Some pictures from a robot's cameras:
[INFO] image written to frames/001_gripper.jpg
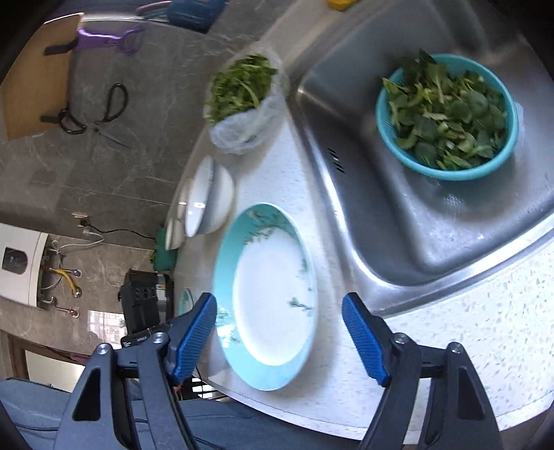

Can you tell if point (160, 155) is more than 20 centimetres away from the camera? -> yes
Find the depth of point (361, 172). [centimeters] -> From the viewpoint of this photo, point (361, 172) is 25.8 centimetres away.
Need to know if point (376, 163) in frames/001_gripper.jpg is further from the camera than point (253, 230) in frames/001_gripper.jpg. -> yes
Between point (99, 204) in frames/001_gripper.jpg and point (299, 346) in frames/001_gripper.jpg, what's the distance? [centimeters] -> Going straight from point (99, 204) in frames/001_gripper.jpg to point (299, 346) in frames/001_gripper.jpg covers 75.5 centimetres.
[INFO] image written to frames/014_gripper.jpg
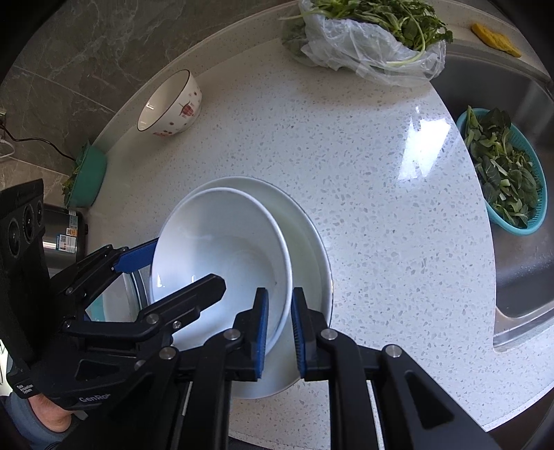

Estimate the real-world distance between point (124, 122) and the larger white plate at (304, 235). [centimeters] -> Point (124, 122) and the larger white plate at (304, 235) are 46.7 centimetres apart.
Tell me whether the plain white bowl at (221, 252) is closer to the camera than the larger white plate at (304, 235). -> no
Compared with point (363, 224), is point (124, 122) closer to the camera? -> no
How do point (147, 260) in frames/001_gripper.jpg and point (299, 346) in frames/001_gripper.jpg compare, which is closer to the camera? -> For point (147, 260) in frames/001_gripper.jpg versus point (299, 346) in frames/001_gripper.jpg, closer to the camera is point (299, 346) in frames/001_gripper.jpg.
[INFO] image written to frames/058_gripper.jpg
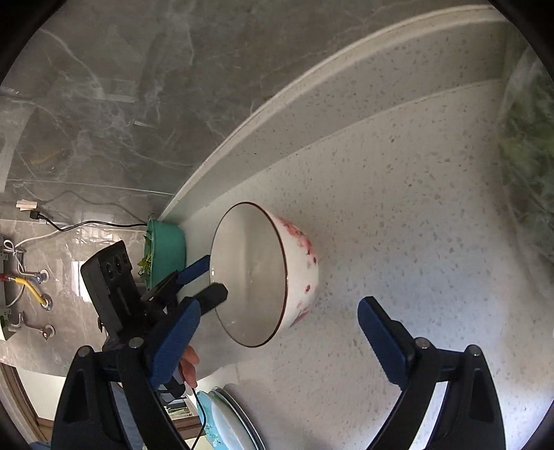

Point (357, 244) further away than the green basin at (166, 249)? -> no
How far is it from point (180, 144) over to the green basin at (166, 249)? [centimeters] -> Measured point to point, point (180, 144) and the green basin at (166, 249) are 25.8 centimetres apart.
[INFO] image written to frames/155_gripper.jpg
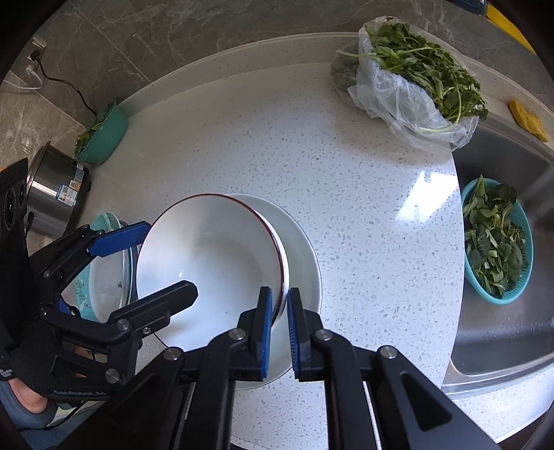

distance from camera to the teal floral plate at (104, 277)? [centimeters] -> The camera is separated from the teal floral plate at (104, 277) by 24.2 centimetres.
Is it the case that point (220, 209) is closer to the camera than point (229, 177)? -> yes
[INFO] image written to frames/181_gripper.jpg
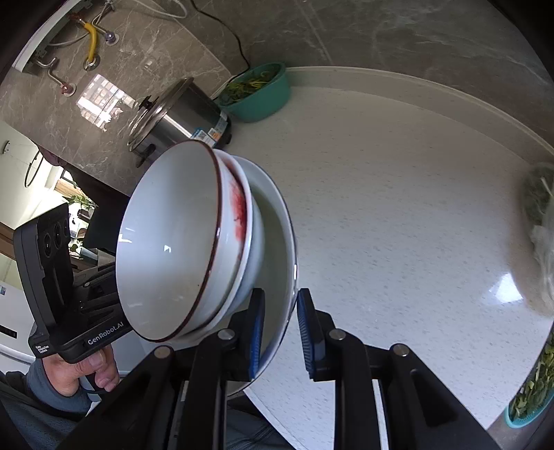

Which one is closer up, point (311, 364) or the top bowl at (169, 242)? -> Between point (311, 364) and the top bowl at (169, 242), the lens is nearest to point (311, 364).
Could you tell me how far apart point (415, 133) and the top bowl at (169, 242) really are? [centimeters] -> As the crow flies, point (415, 133) to the top bowl at (169, 242) is 33.8 centimetres.
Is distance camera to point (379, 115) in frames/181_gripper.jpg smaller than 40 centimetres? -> yes
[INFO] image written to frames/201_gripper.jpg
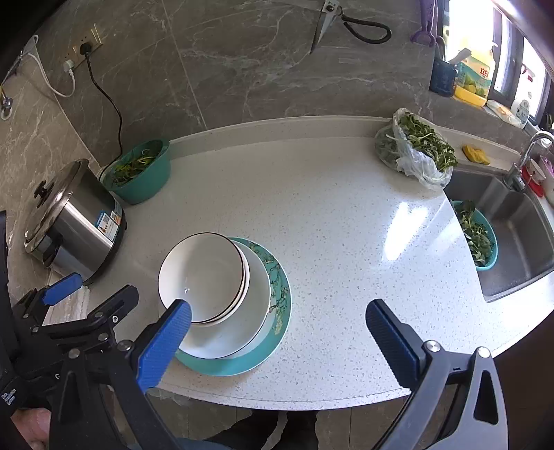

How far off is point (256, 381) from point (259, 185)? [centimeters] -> Taking depth into account, point (259, 185) and point (256, 381) are 32.8 centimetres apart.
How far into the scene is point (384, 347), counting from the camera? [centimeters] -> From the lens, point (384, 347) is about 8.6 centimetres away.
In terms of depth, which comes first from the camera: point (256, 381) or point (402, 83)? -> The nearer to the camera, of point (256, 381) and point (402, 83), is point (256, 381).
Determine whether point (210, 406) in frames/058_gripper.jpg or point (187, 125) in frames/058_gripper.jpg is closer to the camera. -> Between point (187, 125) in frames/058_gripper.jpg and point (210, 406) in frames/058_gripper.jpg, the nearer to the camera turns out to be point (187, 125) in frames/058_gripper.jpg.
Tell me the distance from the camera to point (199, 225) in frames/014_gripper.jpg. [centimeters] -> Looking through the camera, point (199, 225) in frames/014_gripper.jpg is about 15.5 centimetres away.
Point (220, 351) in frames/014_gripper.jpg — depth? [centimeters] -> Judging by eye, point (220, 351) in frames/014_gripper.jpg is 7.0 centimetres from the camera.
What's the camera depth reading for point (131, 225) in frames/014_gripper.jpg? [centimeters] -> Measured from the camera, point (131, 225) in frames/014_gripper.jpg is 25.8 centimetres away.
